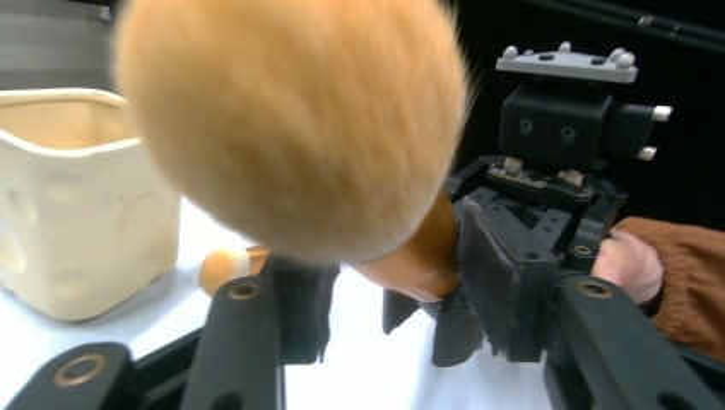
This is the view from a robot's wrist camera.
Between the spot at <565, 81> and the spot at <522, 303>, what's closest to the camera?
the spot at <522, 303>

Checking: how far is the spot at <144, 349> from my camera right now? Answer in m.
0.208 m

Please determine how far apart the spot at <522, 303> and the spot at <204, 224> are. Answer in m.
0.304 m

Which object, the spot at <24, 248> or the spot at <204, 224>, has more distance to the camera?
the spot at <204, 224>

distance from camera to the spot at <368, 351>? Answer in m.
0.251 m

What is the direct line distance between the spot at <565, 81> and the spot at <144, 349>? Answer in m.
0.264 m

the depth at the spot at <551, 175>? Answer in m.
0.181 m

